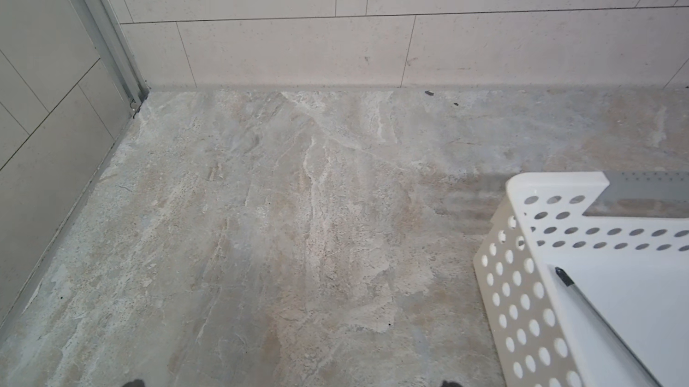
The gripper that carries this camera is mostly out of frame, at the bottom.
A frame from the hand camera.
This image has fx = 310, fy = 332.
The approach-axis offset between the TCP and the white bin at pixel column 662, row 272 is 12.8 cm.
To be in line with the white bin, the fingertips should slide 27.9 cm right.
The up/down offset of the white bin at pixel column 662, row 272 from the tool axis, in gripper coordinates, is 6.3 cm down.
